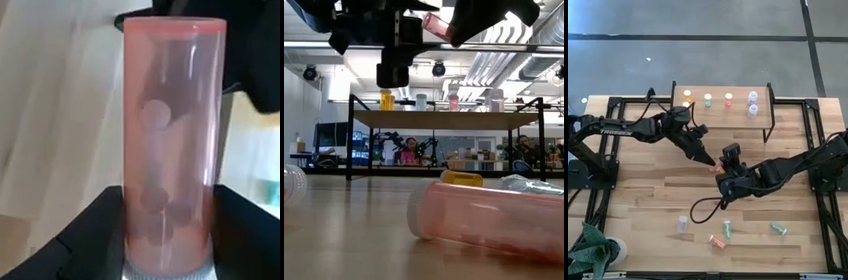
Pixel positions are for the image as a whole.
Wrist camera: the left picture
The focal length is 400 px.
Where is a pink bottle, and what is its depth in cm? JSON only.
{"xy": [171, 134], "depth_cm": 9.5}
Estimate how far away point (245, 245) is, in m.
0.077
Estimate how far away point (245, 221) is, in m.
0.082
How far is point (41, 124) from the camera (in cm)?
34.4
